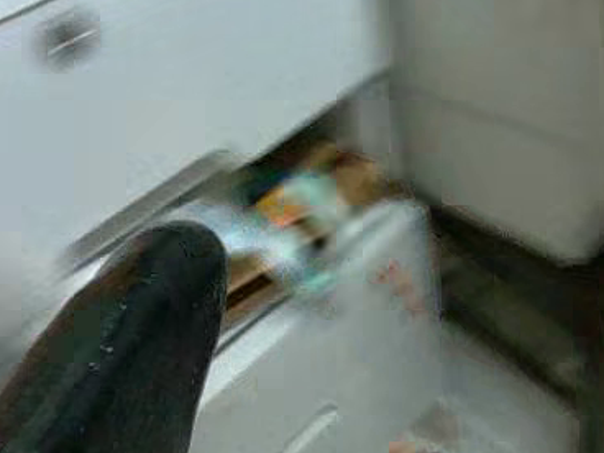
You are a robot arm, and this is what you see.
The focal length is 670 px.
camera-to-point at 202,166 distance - 45.5 cm
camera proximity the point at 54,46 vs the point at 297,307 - The point at 54,46
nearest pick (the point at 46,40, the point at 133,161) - The point at 46,40
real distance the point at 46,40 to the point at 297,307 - 29.0 cm
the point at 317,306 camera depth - 57.6 cm
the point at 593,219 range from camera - 42.6 cm
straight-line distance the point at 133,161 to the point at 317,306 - 22.2 cm
